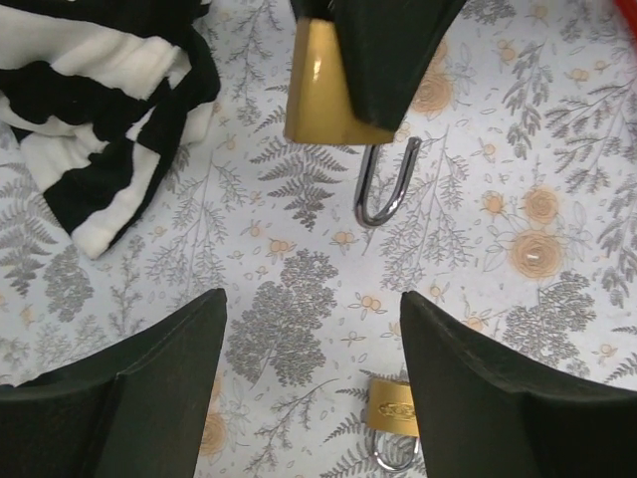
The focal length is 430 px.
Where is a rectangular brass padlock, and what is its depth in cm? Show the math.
Pixel: (392, 415)
Endpoints: (392, 432), (397, 382)
Size in pixels = √((397 - 392)² + (432 - 382)²) = 50 px
True size ≈ 3.9 cm
Distance from the camera = focal length × true size / size in pixels = 430 × 3.9 / 50 = 33.5 cm
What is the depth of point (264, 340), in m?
0.382
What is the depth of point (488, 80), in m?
0.378
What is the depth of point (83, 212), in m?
0.411
